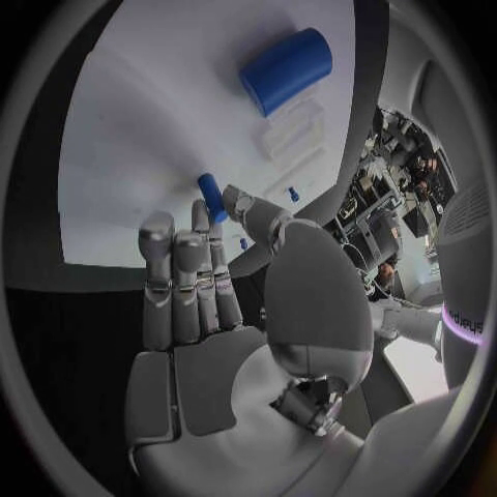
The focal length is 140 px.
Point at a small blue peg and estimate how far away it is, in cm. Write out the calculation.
Pixel: (212, 198)
Opposite edges: (204, 173), (221, 223)
Apparent size = √((221 - 204)² + (223 - 173)²) = 53 px
True size ≈ 4.4 cm
Depth = focal length × true size / apparent size = 140 × 4.4 / 53 = 11.6 cm
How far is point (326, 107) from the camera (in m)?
0.11
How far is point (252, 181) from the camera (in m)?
0.18
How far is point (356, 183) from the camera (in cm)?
102.5
